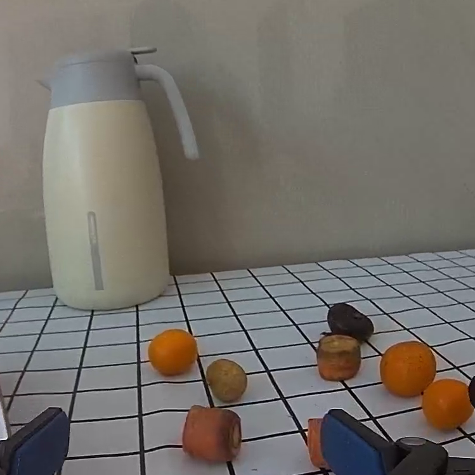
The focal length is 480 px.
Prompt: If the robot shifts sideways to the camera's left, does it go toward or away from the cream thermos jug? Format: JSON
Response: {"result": "toward"}

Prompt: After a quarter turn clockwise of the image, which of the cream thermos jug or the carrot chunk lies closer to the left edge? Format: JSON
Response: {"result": "the carrot chunk"}

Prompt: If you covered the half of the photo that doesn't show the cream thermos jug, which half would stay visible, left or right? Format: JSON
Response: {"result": "left"}

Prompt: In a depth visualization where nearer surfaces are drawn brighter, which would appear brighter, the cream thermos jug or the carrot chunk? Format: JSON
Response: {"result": "the carrot chunk"}

